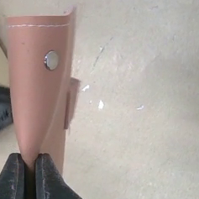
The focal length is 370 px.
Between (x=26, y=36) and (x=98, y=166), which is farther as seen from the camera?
(x=98, y=166)

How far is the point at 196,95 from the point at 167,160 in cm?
5.3

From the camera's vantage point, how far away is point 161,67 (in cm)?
29.0

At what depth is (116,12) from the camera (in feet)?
1.022

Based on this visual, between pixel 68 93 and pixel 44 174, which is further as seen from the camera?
pixel 68 93

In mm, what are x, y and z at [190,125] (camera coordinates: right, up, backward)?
(64, -19, -278)

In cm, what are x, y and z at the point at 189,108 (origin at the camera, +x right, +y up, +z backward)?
(6.3, -0.7, -27.8)

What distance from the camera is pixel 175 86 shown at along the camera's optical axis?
0.932ft

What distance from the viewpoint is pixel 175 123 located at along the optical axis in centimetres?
28.3

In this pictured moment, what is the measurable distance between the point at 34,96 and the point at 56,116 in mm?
12

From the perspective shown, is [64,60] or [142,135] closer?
[64,60]

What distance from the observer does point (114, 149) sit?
0.312 metres

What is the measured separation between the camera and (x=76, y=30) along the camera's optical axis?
0.333 m

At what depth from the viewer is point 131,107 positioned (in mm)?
304

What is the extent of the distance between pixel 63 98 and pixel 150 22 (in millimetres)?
178

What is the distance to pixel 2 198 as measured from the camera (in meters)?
0.092

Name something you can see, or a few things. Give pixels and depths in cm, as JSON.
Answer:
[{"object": "card holder", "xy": [41, 92], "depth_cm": 13.0}]

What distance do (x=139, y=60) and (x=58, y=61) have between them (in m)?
0.177
